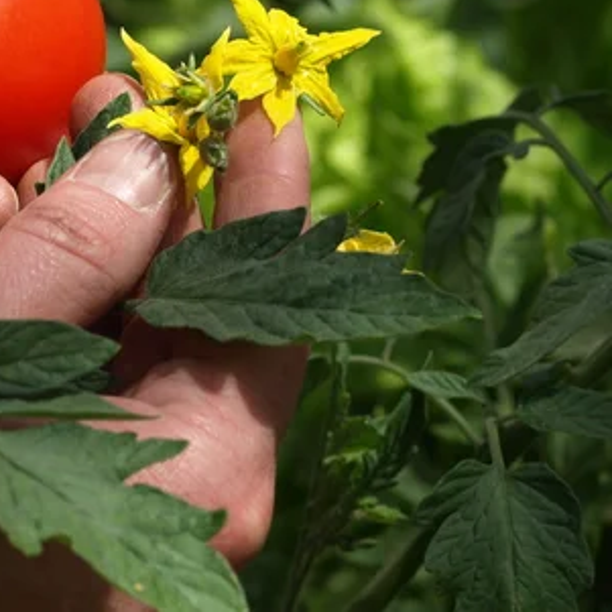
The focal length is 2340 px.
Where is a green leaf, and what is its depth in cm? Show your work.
Position in the image: (289, 287)
Endpoints: (151, 275), (472, 312)
Span in the image = sqrt((472 - 151)**2 + (312 - 275)**2) = 323 px
Physical span ~ 5.1 cm
Distance = focal length * physical span / span in the image = 2340 * 5.1 / 323 = 36.9 cm
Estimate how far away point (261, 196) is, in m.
0.411
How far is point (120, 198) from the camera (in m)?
0.404
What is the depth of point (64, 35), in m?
0.444
